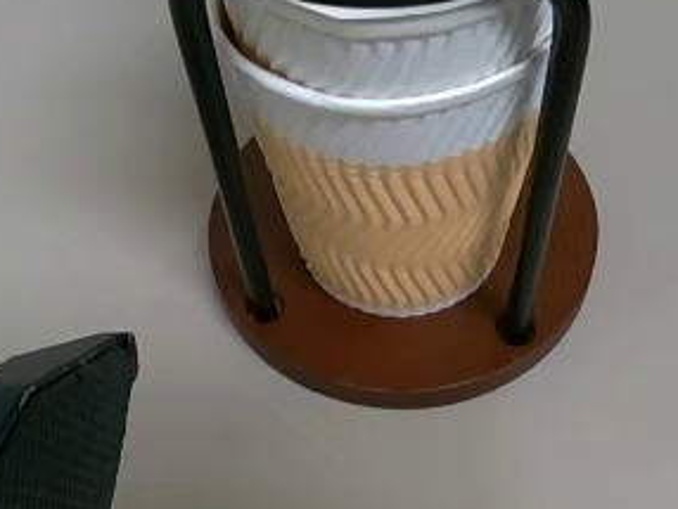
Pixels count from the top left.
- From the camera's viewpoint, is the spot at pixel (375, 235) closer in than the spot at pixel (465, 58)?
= No.
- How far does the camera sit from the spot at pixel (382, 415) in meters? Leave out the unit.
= 0.246
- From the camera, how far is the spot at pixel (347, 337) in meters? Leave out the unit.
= 0.242
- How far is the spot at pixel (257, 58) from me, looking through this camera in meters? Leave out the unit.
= 0.179
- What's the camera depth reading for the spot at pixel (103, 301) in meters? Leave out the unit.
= 0.263
